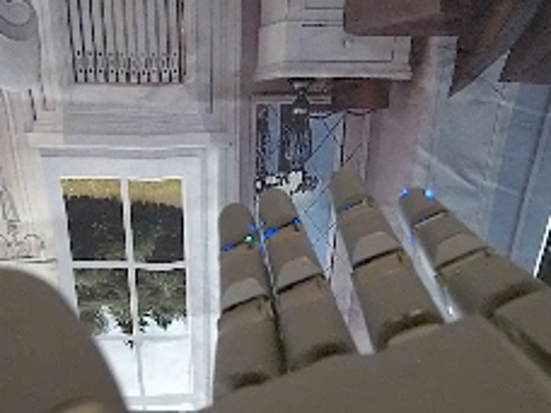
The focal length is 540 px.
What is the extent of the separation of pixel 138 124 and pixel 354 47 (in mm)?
296

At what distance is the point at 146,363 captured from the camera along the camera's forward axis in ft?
2.778

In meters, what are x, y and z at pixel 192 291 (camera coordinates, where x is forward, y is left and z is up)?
(0.823, 0.131, -0.121)

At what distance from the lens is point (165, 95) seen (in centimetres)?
69.4

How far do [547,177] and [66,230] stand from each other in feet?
2.316

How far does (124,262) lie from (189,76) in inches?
10.59

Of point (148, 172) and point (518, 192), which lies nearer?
point (148, 172)

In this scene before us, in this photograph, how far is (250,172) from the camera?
0.751 m

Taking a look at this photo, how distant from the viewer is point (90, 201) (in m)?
0.736

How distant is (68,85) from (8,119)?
94 millimetres

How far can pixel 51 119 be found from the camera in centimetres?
68.7

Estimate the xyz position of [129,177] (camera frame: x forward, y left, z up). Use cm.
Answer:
(72.8, 20.3, 3.6)

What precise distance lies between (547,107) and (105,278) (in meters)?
0.668

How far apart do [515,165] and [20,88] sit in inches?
27.28

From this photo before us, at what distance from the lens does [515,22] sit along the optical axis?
2.364ft

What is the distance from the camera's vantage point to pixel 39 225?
747 mm

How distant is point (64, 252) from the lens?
76.4 cm

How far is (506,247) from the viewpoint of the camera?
865mm

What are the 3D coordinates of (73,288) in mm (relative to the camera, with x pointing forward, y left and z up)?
(788, 305, -114)
